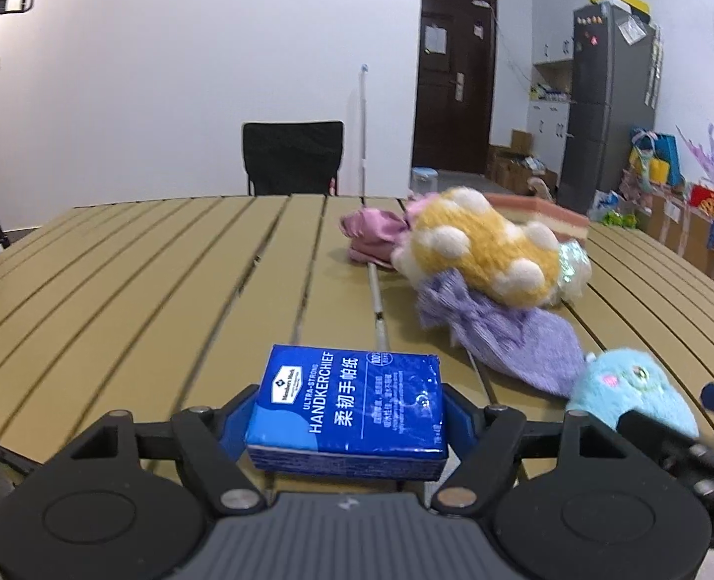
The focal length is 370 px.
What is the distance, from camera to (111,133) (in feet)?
5.063

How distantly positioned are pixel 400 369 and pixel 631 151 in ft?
9.751

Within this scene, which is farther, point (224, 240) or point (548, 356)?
point (224, 240)

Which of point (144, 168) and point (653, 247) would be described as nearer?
point (653, 247)

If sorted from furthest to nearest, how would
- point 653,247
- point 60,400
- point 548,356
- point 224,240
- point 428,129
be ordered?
point 428,129 > point 653,247 > point 224,240 > point 548,356 > point 60,400

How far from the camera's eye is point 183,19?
1.309 metres

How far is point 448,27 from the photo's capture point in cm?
319.6

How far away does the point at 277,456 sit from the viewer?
12.0 centimetres

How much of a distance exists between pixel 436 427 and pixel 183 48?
1.968 m

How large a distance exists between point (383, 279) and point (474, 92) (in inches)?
160.19

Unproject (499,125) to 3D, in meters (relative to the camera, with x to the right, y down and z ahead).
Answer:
(1.622, -1.868, 3.693)

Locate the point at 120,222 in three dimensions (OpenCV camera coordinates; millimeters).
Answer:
(-367, -108, 485)

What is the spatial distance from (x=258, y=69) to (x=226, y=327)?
165.8cm

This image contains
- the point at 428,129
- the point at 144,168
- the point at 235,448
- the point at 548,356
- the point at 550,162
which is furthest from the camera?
the point at 428,129

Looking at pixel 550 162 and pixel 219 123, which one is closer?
pixel 219 123

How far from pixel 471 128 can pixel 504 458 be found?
4263 mm

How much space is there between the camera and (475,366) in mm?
226

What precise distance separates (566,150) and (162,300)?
3196 millimetres

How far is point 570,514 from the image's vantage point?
0.048 m

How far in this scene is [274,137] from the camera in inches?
47.32

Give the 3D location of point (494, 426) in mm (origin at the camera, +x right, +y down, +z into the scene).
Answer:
(37, 36, 90)

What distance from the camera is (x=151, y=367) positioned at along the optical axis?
8.23 inches

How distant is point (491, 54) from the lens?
3.307 meters
